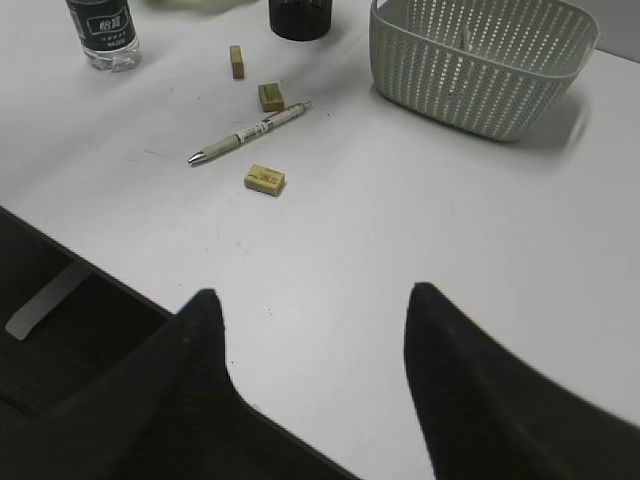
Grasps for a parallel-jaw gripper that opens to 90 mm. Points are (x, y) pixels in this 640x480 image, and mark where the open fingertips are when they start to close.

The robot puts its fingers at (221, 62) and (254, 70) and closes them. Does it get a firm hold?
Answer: Yes

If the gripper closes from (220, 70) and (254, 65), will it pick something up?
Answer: Yes

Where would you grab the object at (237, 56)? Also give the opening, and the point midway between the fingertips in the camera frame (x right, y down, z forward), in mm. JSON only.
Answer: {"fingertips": [[222, 68], [252, 65]], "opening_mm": 33, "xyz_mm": [-95, -174, 553]}

